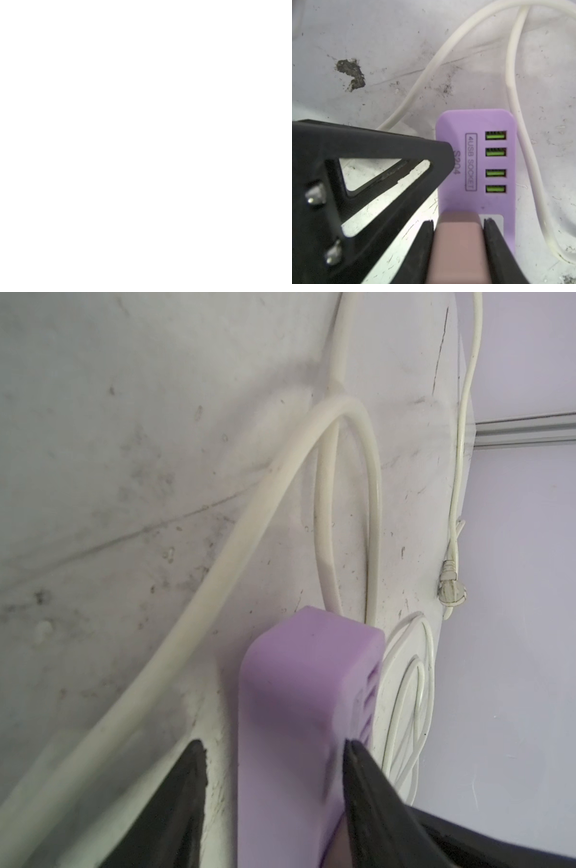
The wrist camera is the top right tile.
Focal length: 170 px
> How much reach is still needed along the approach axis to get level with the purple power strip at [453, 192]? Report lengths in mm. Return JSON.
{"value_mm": 14}
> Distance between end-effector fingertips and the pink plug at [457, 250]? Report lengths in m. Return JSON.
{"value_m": 0.025}
